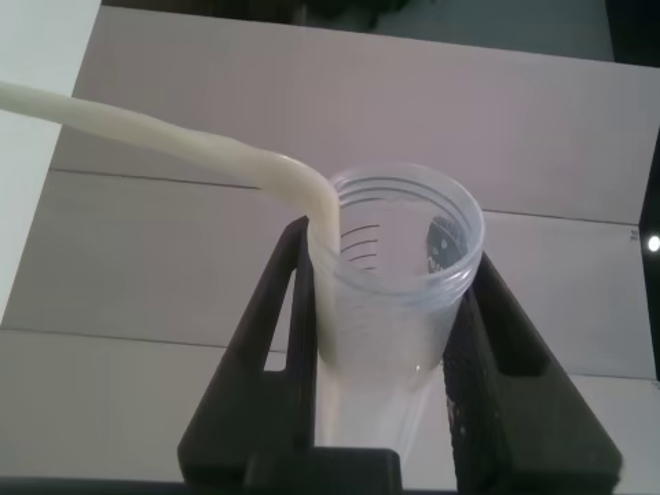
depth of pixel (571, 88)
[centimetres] 113.0 cm
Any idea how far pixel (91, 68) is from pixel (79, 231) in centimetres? 39.6 cm
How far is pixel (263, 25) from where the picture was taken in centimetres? 109.6 cm
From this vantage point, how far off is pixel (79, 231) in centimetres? 105.8 cm
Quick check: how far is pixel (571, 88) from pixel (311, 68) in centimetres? 66.6 cm
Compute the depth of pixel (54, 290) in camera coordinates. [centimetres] 102.1 cm
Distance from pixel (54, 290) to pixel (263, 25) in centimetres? 79.6 cm
